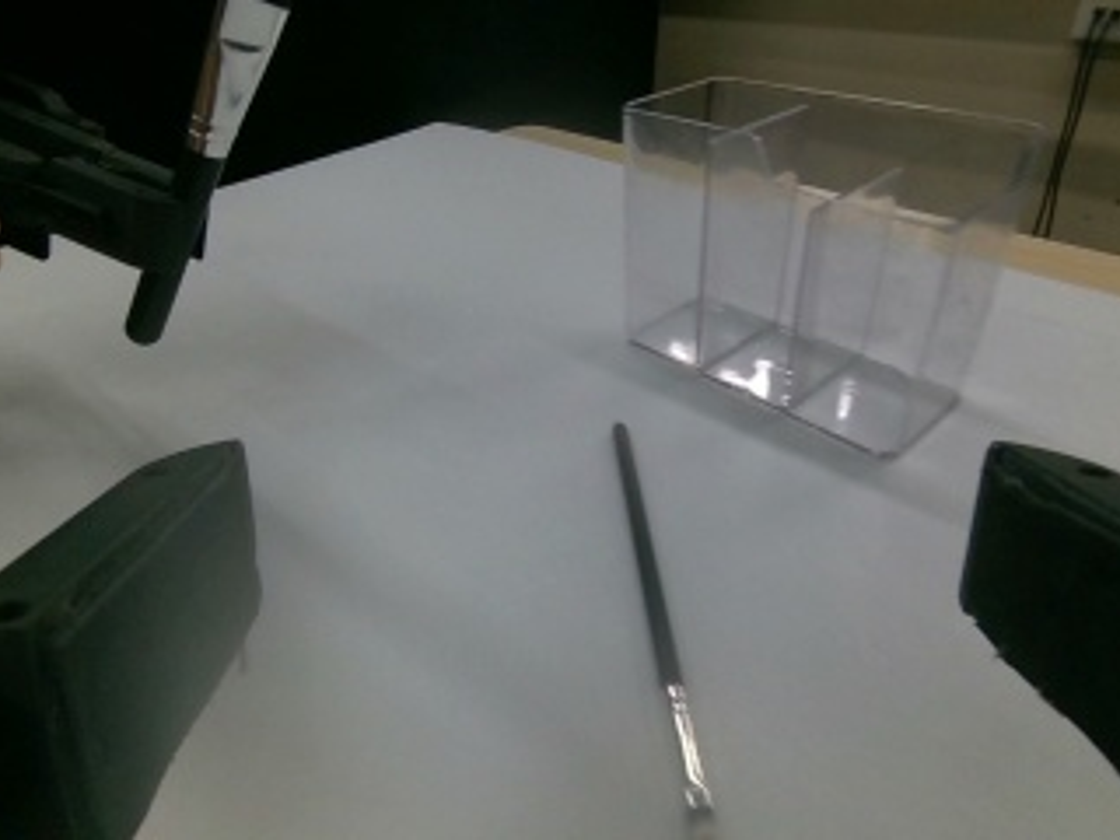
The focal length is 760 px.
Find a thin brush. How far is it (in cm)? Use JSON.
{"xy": [670, 666], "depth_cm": 19.7}
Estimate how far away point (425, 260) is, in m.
0.421
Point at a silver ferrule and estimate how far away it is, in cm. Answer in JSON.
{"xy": [229, 47], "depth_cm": 19.7}
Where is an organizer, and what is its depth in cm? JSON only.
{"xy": [824, 204], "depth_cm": 23.2}
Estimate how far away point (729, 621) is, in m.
0.211
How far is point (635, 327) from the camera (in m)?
0.328
